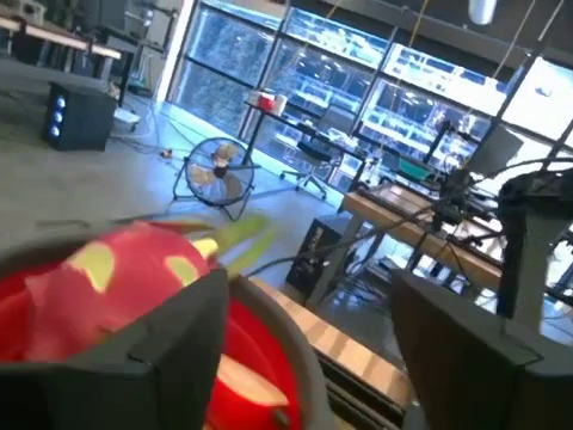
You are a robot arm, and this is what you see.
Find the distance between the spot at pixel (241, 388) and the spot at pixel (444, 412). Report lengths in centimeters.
13.9 centimeters.
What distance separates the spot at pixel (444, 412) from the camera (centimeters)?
7.8 centimeters.
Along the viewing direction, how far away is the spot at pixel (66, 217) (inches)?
87.1 inches.
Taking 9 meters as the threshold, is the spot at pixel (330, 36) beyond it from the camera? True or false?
False.
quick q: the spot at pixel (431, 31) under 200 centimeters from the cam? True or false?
False.
